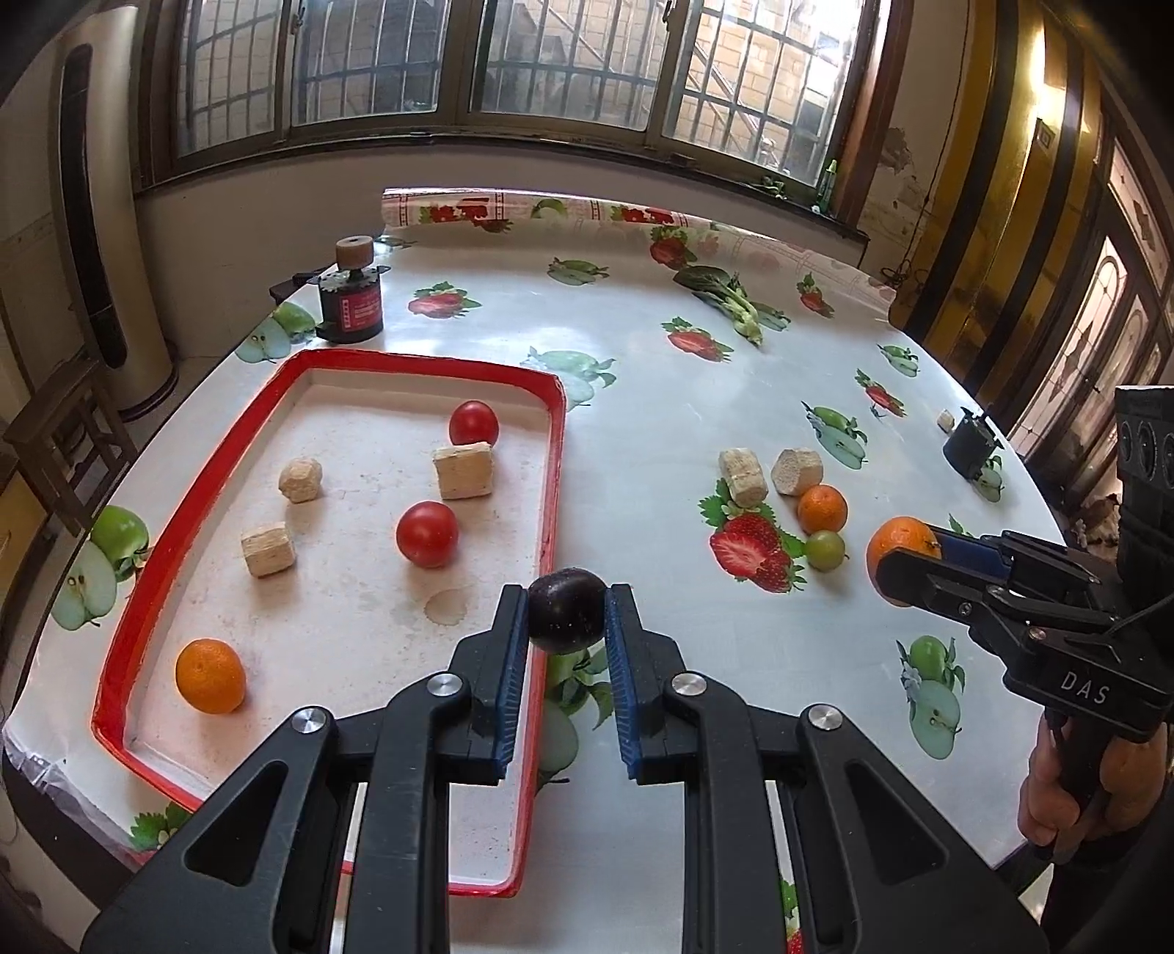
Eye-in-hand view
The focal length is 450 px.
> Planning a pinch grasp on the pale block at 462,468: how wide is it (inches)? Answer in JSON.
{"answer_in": 1.2}
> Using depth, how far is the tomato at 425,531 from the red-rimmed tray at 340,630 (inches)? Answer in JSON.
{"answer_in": 2.6}
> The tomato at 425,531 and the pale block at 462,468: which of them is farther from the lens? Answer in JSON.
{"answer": "pale block"}
